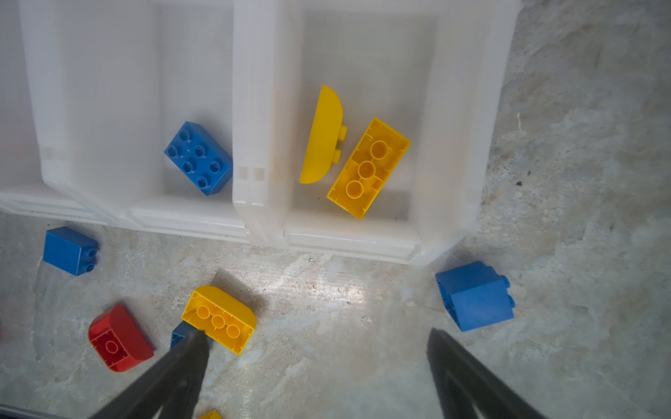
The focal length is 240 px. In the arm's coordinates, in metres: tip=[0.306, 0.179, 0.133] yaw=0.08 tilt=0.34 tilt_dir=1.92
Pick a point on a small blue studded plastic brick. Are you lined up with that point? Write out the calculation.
Small blue studded plastic brick: at (71, 249)
Where the gripper would land: (337, 249)
Gap right in the image ≈ -0.254 m
Gap up in the image ≈ -0.005 m
Image right, in the arm's axes = (cos(yaw), sin(yaw)) = (cos(0.08), sin(0.08)) = (0.997, 0.080)
Image up, in the arm's axes = (-sin(yaw), cos(yaw)) = (-0.080, 0.997)
Move = gap right × image right + gap up × image up = -0.254 × (0.997, 0.080) + (-0.005) × (-0.080, 0.997) = (-0.253, -0.025) m
Target = tip + move = (0.306, 0.179) + (-0.253, -0.025) = (0.053, 0.154) m
Distance to move = √((-0.253)² + (-0.025)²) = 0.254 m
Lined up (within 0.02 m)? 0.254 ≥ 0.02, so no
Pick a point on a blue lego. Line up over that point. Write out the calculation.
Blue lego: at (478, 303)
Where the gripper would land: (337, 249)
Gap right in the image ≈ 0.109 m
Gap up in the image ≈ -0.027 m
Image right, in the arm's axes = (cos(yaw), sin(yaw)) = (cos(0.08), sin(0.08)) = (0.997, 0.080)
Image up, in the arm's axes = (-sin(yaw), cos(yaw)) = (-0.080, 0.997)
Move = gap right × image right + gap up × image up = 0.109 × (0.997, 0.080) + (-0.027) × (-0.080, 0.997) = (0.111, -0.018) m
Target = tip + move = (0.306, 0.179) + (0.111, -0.018) = (0.417, 0.161) m
Distance to move = √(0.111² + (-0.018)²) = 0.112 m
Lined up already (within 0.02 m)? 0.112 ≥ 0.02, so no
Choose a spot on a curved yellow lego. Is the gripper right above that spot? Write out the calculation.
Curved yellow lego: at (327, 133)
Where the gripper would land: (337, 249)
Gap right in the image ≈ -0.006 m
Gap up in the image ≈ 0.090 m
Image right, in the arm's axes = (cos(yaw), sin(yaw)) = (cos(0.08), sin(0.08)) = (0.997, 0.080)
Image up, in the arm's axes = (-sin(yaw), cos(yaw)) = (-0.080, 0.997)
Move = gap right × image right + gap up × image up = -0.006 × (0.997, 0.080) + 0.090 × (-0.080, 0.997) = (-0.013, 0.089) m
Target = tip + move = (0.306, 0.179) + (-0.013, 0.089) = (0.293, 0.268) m
Distance to move = √((-0.013)² + 0.089²) = 0.090 m
Lined up (within 0.02 m)? 0.090 ≥ 0.02, so no
